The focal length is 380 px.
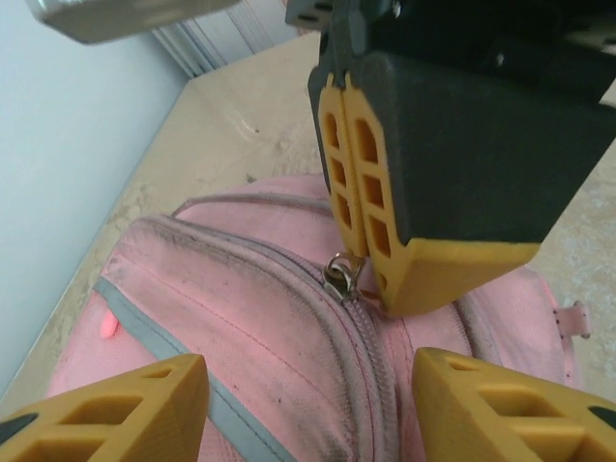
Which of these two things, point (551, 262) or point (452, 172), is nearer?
point (452, 172)

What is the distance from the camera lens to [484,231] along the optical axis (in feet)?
0.272

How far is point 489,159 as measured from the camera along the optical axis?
7.6 cm

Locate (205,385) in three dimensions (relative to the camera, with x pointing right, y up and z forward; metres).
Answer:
(-0.025, -0.037, 0.090)

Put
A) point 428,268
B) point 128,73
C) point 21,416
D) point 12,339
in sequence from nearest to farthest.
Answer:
1. point 21,416
2. point 428,268
3. point 12,339
4. point 128,73

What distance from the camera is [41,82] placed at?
1.866ft

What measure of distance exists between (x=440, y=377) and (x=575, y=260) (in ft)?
0.716

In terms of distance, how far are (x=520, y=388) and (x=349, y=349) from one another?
43 millimetres

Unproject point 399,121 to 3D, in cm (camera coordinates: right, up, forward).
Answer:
(1.7, 2.0, 7.0)

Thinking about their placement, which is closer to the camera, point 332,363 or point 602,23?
point 602,23

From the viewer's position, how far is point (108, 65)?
0.672 meters

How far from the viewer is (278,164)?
1.462 feet

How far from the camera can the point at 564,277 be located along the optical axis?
0.774 ft

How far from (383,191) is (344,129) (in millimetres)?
22

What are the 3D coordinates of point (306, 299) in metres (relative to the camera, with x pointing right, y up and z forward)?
(-0.001, -0.021, 0.117)

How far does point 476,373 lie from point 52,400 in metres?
0.082

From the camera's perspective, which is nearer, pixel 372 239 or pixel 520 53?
pixel 520 53

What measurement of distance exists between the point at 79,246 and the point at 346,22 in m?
0.650

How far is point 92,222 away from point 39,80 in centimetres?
23.0

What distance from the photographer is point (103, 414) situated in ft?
0.237

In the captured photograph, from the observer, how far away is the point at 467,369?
0.078 metres

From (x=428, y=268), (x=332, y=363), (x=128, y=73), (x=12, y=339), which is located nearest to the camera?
(x=428, y=268)

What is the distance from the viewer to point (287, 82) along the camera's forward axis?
54.8 cm
